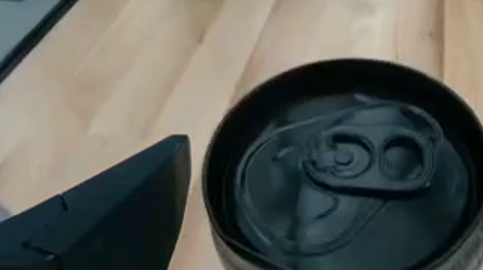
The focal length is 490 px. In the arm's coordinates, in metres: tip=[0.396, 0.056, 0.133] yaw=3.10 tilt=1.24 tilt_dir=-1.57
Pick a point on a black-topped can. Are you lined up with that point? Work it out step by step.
Black-topped can: pixel (349, 188)
Spot straight below the gripper: (349, 150)
Gap right in the image ≈ -0.001 m
Gap up in the image ≈ -0.018 m
Image right, in the arm's axes = (cos(yaw), sin(yaw)) = (cos(3.10), sin(3.10)) = (-0.999, 0.042)
Image up, in the arm's axes = (-sin(yaw), cos(yaw)) = (-0.042, -0.999)
Move = gap right × image right + gap up × image up = -0.001 × (-0.999, 0.042) + (-0.018) × (-0.042, -0.999) = (0.002, 0.018) m
New position = tip + move = (0.396, 0.056) + (0.002, 0.018) = (0.398, 0.074) m
Length of the move = √(0.002² + 0.018²) = 0.018 m
Lined up (within 0.02 m)? 0.018 < 0.02, so yes
